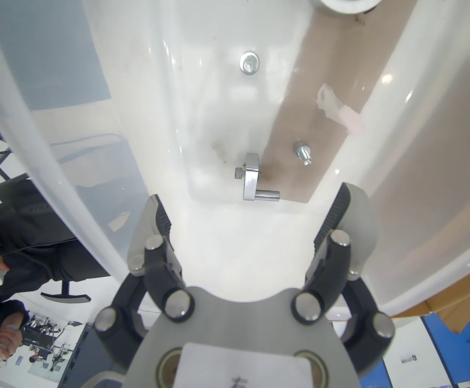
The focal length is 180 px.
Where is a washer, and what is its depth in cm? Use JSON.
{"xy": [249, 62], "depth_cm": 11.2}
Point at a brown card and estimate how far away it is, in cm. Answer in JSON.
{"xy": [316, 73], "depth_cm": 11.6}
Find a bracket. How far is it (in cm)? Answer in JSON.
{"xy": [252, 176], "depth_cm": 14.5}
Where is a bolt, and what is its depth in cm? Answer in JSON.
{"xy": [302, 152], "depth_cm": 14.3}
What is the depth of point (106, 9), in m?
0.090
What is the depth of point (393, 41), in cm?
10.3
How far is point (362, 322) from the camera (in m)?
0.066
